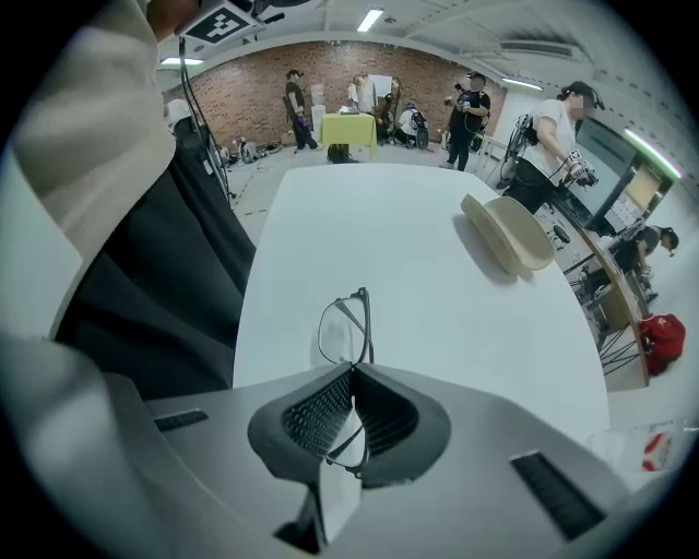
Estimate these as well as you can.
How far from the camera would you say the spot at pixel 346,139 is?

1617 millimetres

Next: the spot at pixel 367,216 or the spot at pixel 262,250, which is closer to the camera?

The spot at pixel 262,250

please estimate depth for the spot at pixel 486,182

2327 millimetres

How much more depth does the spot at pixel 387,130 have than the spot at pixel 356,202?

2643 millimetres

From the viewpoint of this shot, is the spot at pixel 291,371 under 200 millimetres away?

Yes

